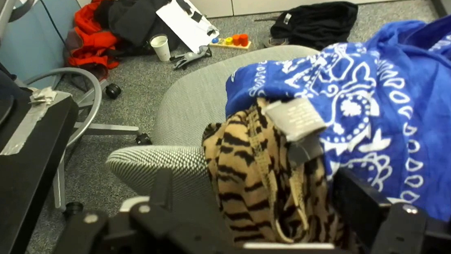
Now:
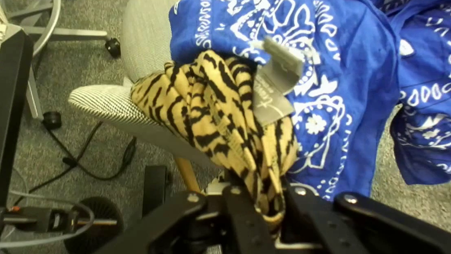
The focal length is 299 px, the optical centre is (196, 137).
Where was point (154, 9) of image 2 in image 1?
[189, 100]
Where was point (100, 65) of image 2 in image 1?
hidden
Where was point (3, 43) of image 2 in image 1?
[50, 107]
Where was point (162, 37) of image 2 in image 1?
[195, 125]
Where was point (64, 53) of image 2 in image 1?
[96, 146]
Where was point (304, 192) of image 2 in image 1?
moved
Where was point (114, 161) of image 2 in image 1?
out of view
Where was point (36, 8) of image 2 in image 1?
[79, 105]
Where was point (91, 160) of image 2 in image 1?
out of view
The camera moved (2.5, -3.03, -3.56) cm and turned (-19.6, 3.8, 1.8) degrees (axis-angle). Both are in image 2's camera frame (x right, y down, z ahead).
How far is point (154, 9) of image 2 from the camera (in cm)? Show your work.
In image 1: (189, 100)
Lens distortion: small
Without the rotation = (189, 100) rotated by (19.6, -3.8, -1.8) degrees = (164, -13)
Parallax in y = -13 - 9 = -22 px
Pixels from centre = -13 - 137 = -150 px
Depth = (focal length * move down - pixels from centre * move ahead) / parallax = (299 * (-3.03) - (-150) * (-3.56)) / (-22) = (-905.97 - 534) / (-22) = -1439.97 / (-22) = 65.5 cm
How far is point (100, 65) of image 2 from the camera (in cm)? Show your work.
In image 1: hidden, so can't triangulate
Estimated depth: about 123.2 cm
